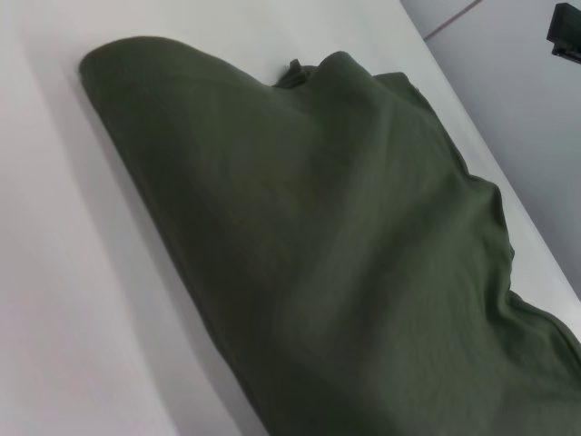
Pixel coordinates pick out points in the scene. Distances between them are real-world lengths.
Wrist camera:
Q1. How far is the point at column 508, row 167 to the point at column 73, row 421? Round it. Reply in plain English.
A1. The real-world distance between the point at column 508, row 167 and the point at column 73, row 421 is approximately 0.69 m.

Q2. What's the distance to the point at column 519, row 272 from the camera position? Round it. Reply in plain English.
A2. Along the camera's viewing axis, the point at column 519, row 272 is 0.54 m out.

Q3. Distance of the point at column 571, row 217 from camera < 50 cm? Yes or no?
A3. no

